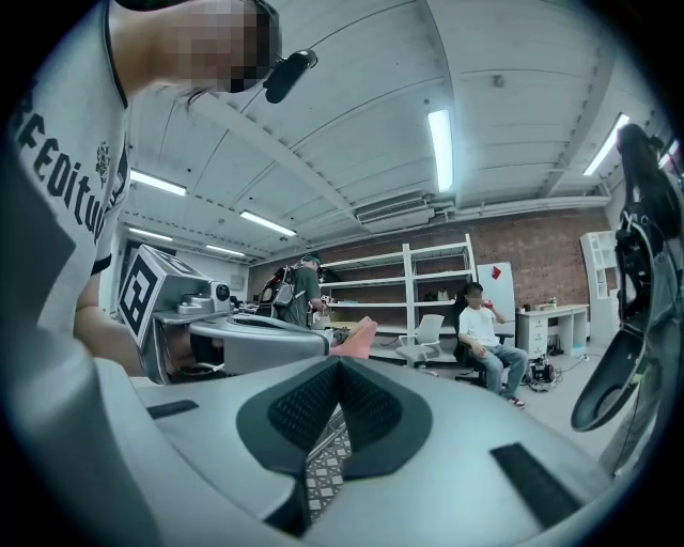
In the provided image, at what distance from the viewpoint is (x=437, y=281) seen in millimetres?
2430

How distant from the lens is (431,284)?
247.9 cm

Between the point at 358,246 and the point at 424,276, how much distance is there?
1.60 metres

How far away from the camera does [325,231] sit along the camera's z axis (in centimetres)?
358.3

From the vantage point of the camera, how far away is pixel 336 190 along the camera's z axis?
7.369 ft

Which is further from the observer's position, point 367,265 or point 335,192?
point 367,265

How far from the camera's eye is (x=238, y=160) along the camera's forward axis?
1515 mm

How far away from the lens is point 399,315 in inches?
104.83

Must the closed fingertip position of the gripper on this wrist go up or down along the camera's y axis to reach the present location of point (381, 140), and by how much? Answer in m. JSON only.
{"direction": "up", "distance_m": 1.443}

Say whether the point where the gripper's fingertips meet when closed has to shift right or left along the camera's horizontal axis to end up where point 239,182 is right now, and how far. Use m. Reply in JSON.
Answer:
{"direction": "left", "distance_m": 1.431}

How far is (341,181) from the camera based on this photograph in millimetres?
2049

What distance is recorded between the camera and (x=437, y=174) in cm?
146.3

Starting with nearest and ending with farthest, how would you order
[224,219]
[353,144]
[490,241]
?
1. [353,144]
2. [490,241]
3. [224,219]

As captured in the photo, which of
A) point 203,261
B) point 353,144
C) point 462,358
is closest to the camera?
point 462,358

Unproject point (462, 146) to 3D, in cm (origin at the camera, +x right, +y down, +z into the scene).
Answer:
(123.3, -129.6, 118.1)

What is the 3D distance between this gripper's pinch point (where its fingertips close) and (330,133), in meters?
1.90

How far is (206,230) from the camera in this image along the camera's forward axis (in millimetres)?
3116

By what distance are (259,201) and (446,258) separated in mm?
3258

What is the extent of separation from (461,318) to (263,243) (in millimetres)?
4523

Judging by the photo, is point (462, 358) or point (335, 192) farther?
point (335, 192)

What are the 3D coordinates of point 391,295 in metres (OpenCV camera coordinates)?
(0.880, 0.408, 2.804)

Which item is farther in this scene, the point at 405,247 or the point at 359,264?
the point at 359,264

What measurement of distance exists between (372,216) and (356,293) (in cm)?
149.0

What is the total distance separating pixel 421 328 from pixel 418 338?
0.433ft

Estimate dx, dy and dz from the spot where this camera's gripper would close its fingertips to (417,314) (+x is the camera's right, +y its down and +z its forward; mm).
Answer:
(1201, 618, 2296)

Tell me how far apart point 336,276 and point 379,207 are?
153.8 centimetres

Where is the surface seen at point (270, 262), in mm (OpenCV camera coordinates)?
(-2201, -319, 4739)
